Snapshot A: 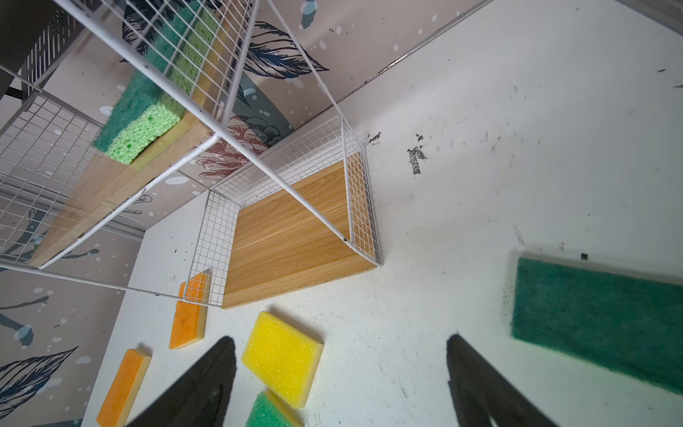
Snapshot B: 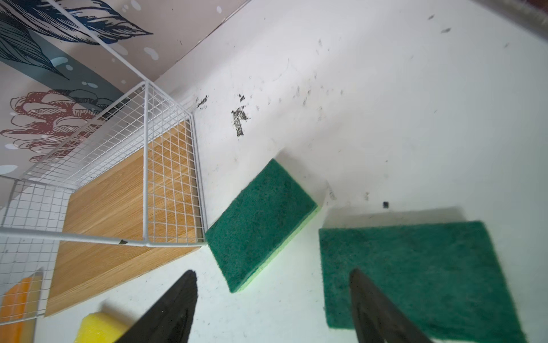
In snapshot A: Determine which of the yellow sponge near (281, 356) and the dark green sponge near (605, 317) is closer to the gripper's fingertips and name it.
The dark green sponge
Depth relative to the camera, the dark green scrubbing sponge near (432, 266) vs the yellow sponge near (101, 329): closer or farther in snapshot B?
Closer
